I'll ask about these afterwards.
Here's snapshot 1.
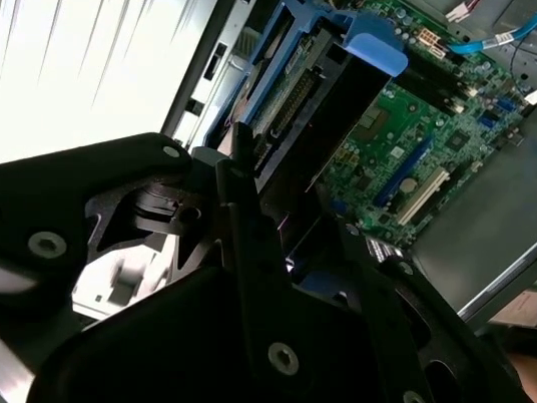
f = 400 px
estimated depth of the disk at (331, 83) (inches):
4.9
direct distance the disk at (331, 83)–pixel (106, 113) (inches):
15.7
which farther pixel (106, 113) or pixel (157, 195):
pixel (106, 113)
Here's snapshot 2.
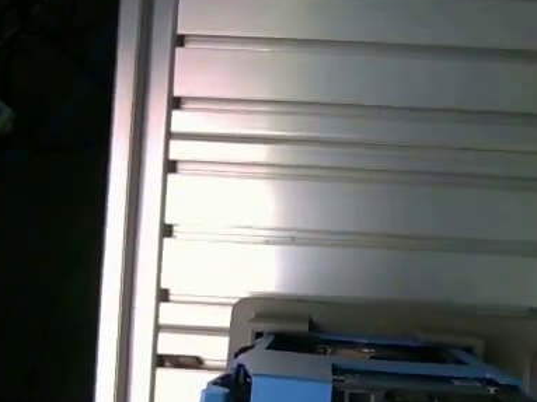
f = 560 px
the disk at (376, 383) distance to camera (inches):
7.3
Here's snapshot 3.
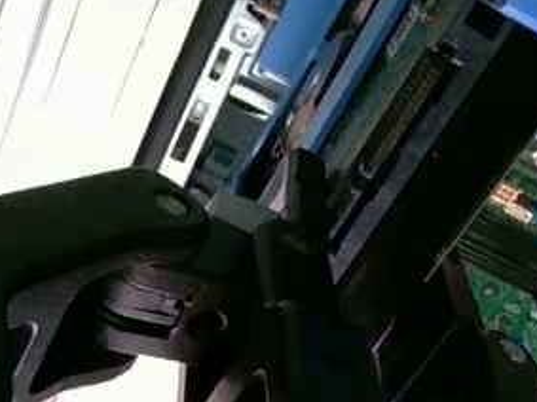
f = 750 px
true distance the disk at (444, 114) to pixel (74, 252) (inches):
2.5
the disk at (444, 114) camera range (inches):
4.8
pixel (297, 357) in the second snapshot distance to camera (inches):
8.3
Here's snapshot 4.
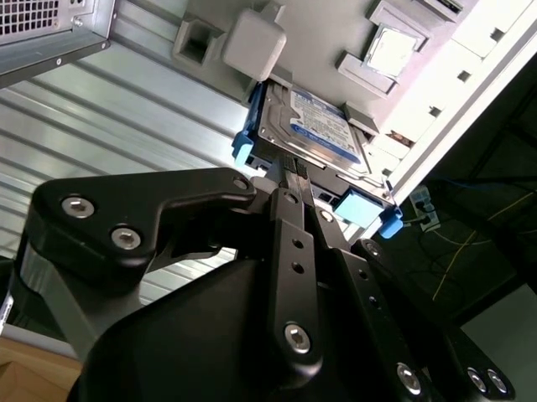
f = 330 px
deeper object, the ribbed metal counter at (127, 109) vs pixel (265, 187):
ribbed metal counter at (127, 109)
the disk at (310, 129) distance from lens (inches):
9.4
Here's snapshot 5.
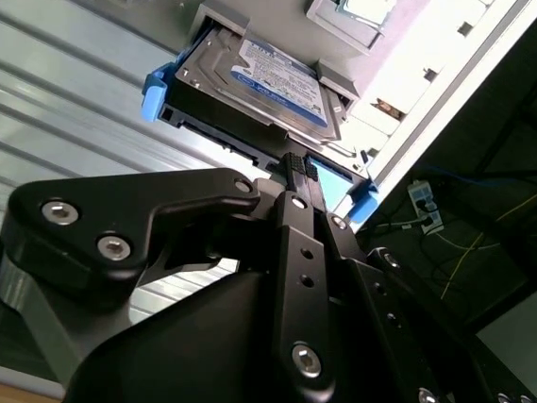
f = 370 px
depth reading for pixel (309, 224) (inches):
4.6
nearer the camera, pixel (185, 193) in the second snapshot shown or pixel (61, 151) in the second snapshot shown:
pixel (185, 193) in the second snapshot shown
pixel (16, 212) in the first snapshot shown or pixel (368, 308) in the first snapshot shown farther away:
pixel (368, 308) in the first snapshot shown
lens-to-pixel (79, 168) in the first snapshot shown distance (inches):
3.3
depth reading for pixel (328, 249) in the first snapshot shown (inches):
4.8
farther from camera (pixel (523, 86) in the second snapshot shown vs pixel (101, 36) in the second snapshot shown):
pixel (101, 36) in the second snapshot shown
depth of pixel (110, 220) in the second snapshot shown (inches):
13.8
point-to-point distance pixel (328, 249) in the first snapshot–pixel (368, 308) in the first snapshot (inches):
1.3
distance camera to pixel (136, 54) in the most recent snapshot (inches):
11.9
